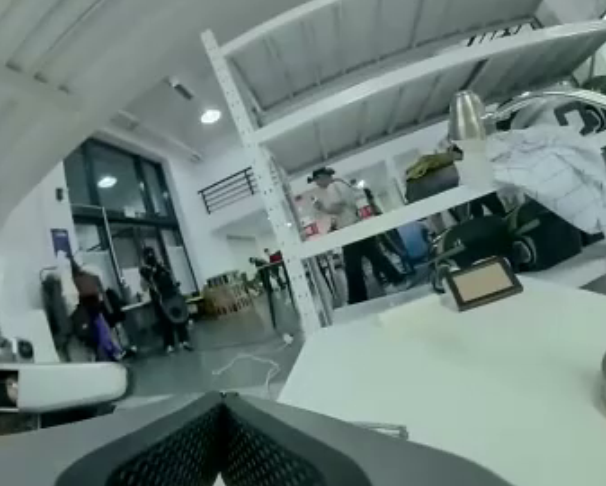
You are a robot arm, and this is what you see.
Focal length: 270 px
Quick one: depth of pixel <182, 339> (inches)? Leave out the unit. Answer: 124.6
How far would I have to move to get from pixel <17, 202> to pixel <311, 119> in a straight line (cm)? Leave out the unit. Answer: 330.1
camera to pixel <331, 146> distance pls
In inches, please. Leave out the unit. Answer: 50.5
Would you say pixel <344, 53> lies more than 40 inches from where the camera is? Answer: Yes.
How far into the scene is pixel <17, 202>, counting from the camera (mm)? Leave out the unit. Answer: 1922
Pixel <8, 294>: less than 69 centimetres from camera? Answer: No.
